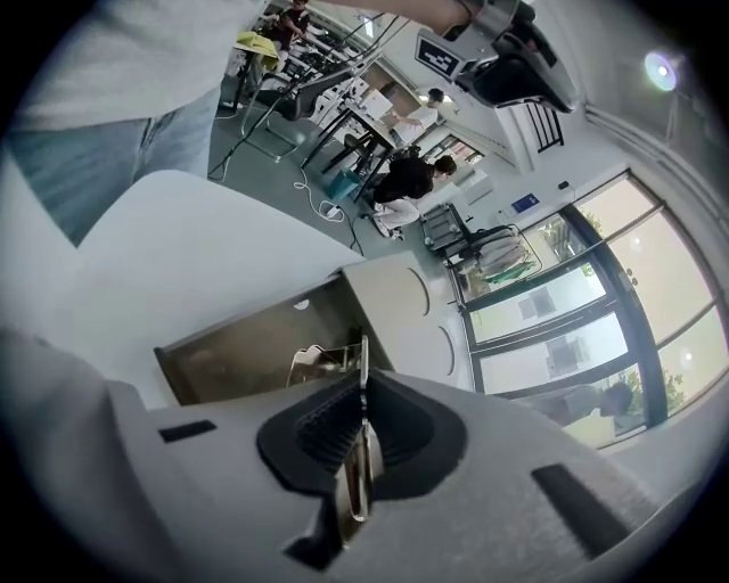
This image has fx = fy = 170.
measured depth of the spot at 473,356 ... 252.7cm
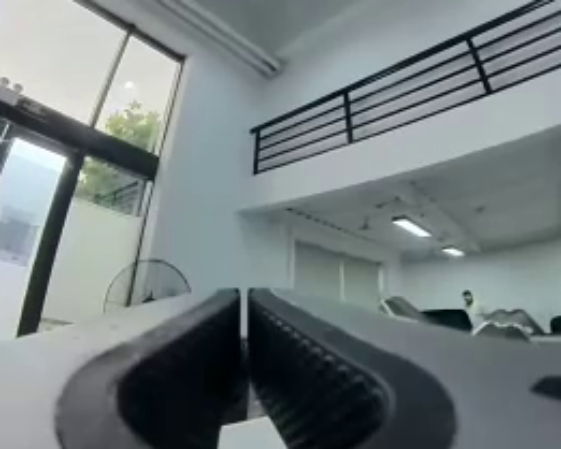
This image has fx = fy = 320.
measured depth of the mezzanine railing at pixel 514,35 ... 271.6cm
